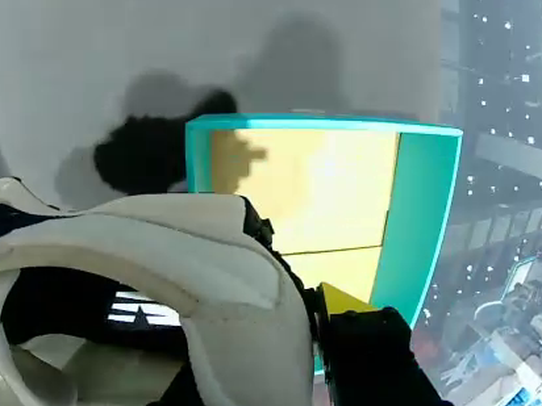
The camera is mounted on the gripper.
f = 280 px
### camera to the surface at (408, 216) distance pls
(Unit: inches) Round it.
15

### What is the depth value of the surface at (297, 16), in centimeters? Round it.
32

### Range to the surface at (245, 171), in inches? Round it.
15

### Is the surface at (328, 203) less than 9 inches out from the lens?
nope

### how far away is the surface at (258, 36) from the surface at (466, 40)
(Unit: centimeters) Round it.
37

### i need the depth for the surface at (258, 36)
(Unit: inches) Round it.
13

